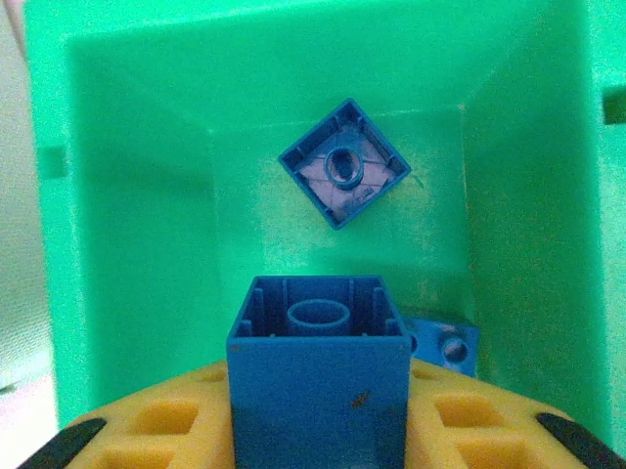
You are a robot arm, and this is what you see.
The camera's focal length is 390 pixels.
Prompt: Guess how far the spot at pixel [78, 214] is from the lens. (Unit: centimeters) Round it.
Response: approximately 8cm

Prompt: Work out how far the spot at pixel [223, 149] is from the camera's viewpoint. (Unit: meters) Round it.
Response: approximately 0.15m

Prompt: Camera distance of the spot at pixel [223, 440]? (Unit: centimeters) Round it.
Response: approximately 6cm

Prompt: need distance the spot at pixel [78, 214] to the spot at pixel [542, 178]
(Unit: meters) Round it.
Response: approximately 0.10m

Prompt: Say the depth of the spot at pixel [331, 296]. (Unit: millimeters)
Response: approximately 94mm

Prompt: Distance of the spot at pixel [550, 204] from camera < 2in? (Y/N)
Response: N

